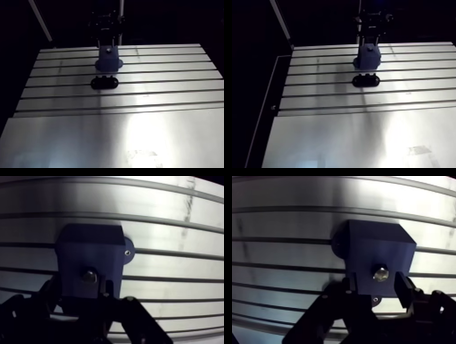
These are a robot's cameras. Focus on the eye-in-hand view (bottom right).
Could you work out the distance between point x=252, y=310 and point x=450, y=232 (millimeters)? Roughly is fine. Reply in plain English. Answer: From point x=252, y=310 to point x=450, y=232 it is 423 mm.
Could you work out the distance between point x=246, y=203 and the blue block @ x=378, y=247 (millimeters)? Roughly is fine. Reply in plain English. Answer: From point x=246, y=203 to the blue block @ x=378, y=247 it is 204 mm.
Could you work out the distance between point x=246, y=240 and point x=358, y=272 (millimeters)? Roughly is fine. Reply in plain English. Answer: From point x=246, y=240 to point x=358, y=272 it is 197 mm.
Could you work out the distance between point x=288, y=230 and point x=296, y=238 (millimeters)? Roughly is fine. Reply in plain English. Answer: From point x=288, y=230 to point x=296, y=238 it is 18 mm.
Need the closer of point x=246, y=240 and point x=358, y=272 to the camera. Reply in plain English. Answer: Of point x=246, y=240 and point x=358, y=272, the one in front from the camera's view is point x=358, y=272.
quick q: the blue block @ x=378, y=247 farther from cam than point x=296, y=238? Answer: No.
